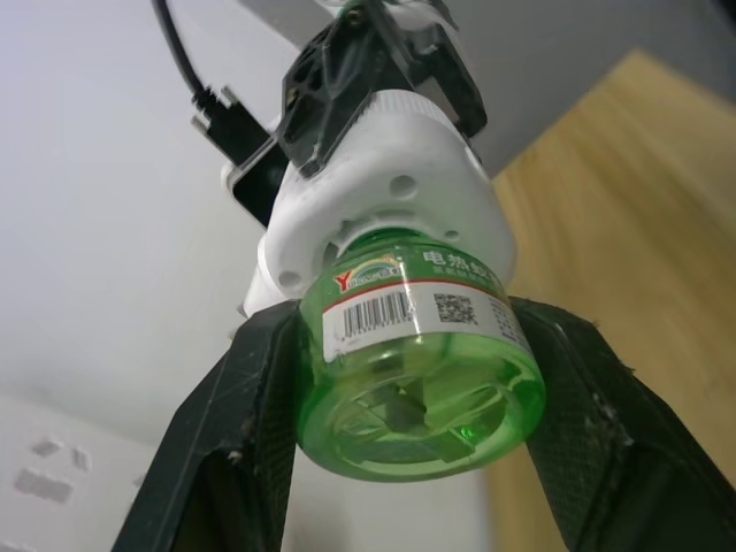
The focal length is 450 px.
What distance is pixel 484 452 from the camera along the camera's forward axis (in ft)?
0.269

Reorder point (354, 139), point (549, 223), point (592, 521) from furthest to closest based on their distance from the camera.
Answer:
1. point (549, 223)
2. point (354, 139)
3. point (592, 521)

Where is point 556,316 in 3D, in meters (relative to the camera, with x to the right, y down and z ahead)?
(0.032, 0.007, 0.076)

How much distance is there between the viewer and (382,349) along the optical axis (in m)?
0.063

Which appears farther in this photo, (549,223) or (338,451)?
(549,223)

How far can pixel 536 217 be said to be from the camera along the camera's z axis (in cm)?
51.2

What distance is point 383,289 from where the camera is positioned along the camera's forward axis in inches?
2.82

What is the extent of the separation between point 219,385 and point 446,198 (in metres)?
0.059

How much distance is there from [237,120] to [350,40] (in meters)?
0.072

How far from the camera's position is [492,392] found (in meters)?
0.071

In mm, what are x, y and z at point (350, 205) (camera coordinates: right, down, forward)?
(-4, -14, 94)

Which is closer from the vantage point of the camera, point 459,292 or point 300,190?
point 459,292

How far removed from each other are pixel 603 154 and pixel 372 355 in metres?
0.480

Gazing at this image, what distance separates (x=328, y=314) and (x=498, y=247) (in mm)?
54

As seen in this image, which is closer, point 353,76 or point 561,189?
point 353,76

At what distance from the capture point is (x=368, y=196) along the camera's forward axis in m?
0.093

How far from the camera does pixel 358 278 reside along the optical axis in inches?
2.96

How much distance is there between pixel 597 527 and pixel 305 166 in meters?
0.081

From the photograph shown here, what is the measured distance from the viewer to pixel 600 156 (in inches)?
18.04

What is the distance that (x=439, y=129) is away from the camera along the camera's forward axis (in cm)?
9.6

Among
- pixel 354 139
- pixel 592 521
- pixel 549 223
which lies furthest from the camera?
pixel 549 223

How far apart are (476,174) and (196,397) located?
0.071 meters

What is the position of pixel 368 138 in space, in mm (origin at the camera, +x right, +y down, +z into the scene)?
(0, -28, 93)
